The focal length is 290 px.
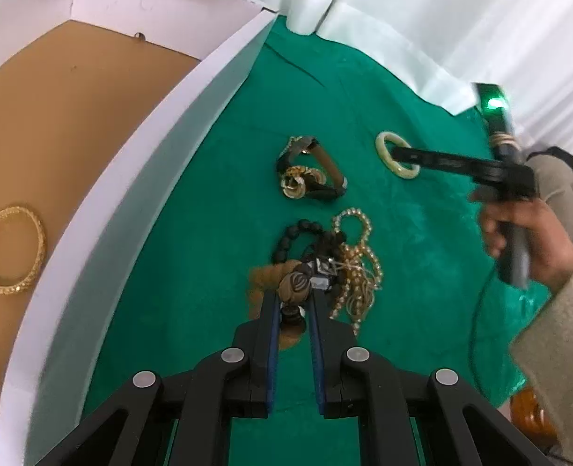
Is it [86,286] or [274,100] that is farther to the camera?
[274,100]

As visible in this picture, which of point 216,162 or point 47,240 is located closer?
point 47,240

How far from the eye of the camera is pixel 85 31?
0.794ft

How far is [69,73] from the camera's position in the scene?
212 mm

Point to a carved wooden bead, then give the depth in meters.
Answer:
(294,285), 0.114 meters

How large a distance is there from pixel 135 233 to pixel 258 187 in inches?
4.89

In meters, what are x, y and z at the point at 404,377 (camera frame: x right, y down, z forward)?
(0.032, 0.040, 0.068)

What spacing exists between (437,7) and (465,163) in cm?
43.2

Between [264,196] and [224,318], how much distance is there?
11.4cm

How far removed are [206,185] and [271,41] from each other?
30.4cm

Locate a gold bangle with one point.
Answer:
[11,250]

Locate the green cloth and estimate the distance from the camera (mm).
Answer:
[209,243], 213 mm

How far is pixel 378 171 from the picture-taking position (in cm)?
34.2

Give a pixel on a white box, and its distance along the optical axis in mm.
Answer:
(143,159), 115 mm

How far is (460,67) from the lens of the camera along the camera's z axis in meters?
0.471

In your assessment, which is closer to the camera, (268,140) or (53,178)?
(53,178)

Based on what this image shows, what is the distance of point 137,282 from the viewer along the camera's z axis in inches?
7.00

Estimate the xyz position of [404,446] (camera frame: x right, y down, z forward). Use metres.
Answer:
(0.023, 0.043, 0.042)

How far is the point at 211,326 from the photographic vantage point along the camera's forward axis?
18.7 cm

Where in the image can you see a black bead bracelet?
(294,236)

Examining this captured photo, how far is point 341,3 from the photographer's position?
1.295 ft

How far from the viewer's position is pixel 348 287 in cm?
24.3
